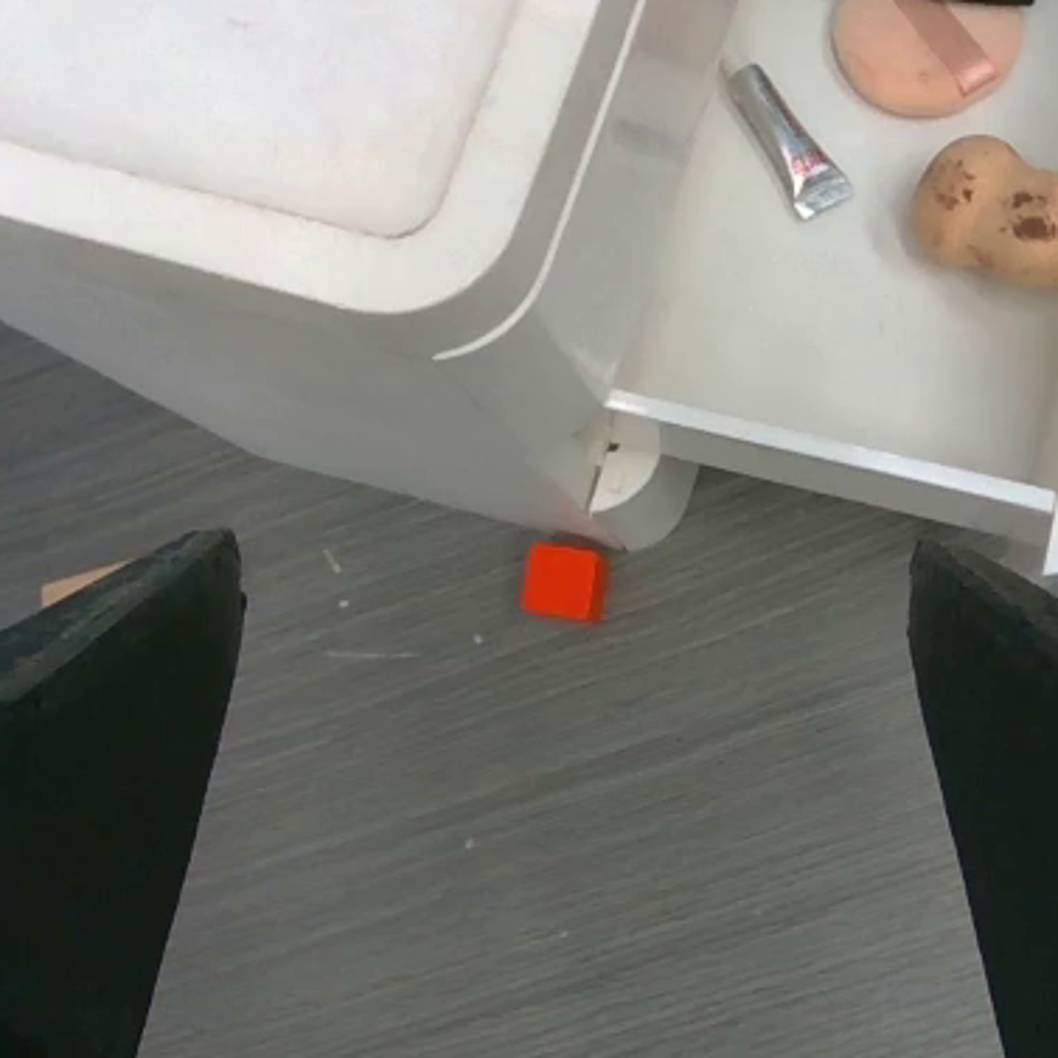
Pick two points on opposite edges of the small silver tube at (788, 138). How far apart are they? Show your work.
Actual span ≈ 5.3 cm
Endpoints: (747, 66), (828, 208)
Span in pixels = √((828 - 747)² + (208 - 66)²) = 163 px
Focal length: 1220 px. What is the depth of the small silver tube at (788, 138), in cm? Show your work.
Depth = focal length · actual span / span in pixels = 1220 · 5.3 / 163 = 39.7 cm
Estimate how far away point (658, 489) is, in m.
0.40
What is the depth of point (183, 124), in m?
0.25
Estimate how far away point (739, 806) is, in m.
0.42
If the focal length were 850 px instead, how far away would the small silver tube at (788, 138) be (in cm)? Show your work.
Depth = focal length · actual span / span in pixels = 850 · 5.3 / 163 = 27.6 cm
